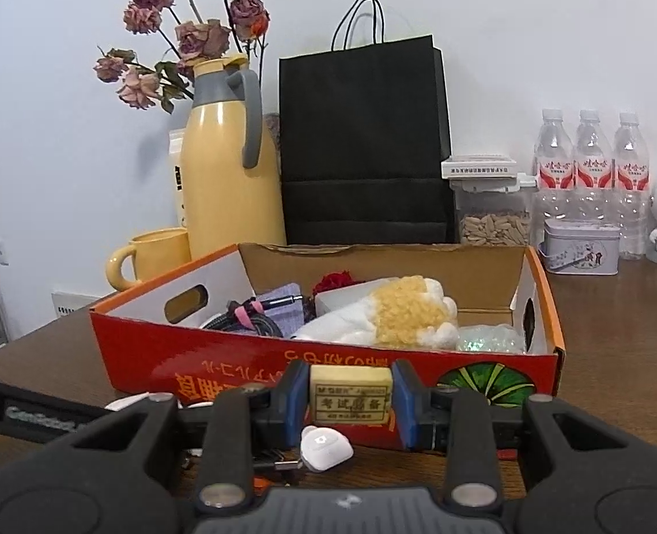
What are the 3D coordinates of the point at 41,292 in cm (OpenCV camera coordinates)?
(-99.1, 8.7, 123.7)

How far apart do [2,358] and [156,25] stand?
576 mm

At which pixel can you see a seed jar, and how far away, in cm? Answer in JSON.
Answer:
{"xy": [493, 215], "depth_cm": 53.6}

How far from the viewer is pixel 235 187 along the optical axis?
1.751 ft

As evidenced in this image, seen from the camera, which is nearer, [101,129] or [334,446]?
[334,446]

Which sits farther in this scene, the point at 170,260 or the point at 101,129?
the point at 101,129

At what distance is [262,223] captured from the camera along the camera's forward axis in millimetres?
560

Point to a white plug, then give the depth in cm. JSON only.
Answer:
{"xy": [325, 448], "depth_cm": 22.5}

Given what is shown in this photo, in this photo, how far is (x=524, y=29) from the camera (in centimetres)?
54.8

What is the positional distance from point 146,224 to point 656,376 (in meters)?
0.995

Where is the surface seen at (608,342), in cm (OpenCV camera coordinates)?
(24.9, 6.8, 31.8)

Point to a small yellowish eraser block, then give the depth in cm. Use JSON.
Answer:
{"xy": [347, 394], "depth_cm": 12.5}

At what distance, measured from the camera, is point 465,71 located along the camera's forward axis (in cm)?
60.7

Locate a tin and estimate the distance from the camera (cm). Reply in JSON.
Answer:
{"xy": [579, 247], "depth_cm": 49.0}

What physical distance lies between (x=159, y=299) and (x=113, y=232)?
0.753 metres

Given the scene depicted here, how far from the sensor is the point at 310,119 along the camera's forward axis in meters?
0.624

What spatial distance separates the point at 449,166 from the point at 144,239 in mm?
460

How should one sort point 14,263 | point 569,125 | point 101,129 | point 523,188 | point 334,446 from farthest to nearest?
point 14,263 → point 101,129 → point 569,125 → point 523,188 → point 334,446

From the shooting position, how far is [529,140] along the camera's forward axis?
60.0 cm

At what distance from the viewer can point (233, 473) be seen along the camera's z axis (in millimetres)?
63

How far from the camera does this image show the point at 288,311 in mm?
352
